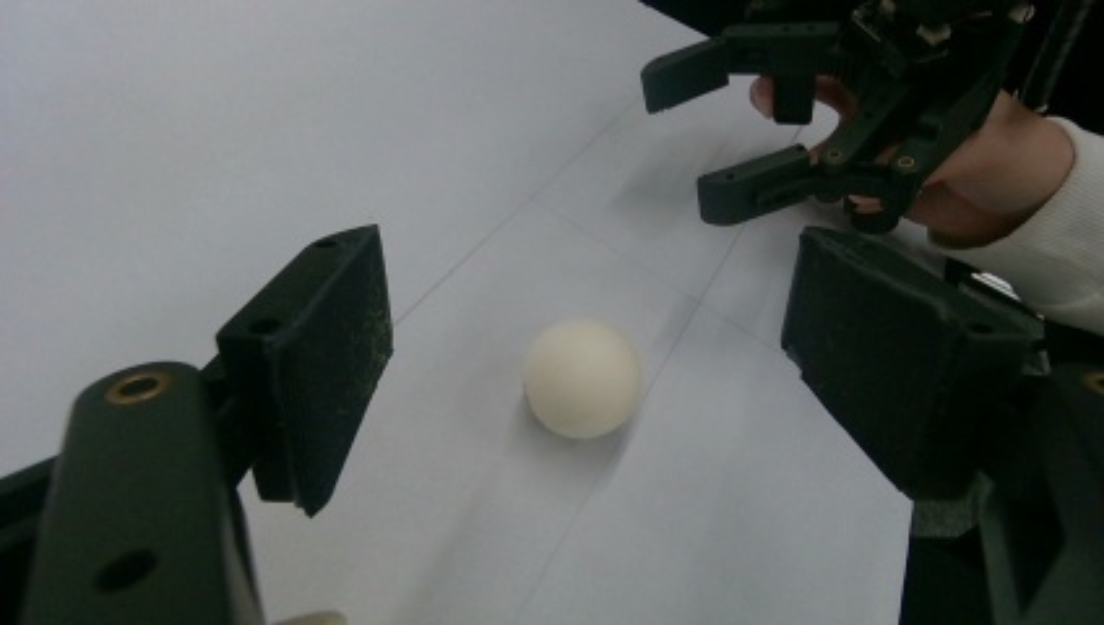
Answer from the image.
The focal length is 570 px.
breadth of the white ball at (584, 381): 3.8 centimeters
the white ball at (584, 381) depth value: 17.4 centimeters
